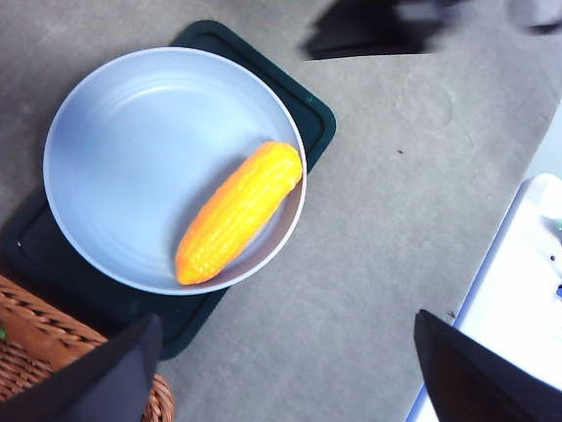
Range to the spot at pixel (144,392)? approximately 4.4 inches
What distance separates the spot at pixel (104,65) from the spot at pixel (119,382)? approximately 12.9 inches
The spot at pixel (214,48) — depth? approximately 16.4 inches
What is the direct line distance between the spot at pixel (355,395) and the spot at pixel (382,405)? approximately 1.1 inches
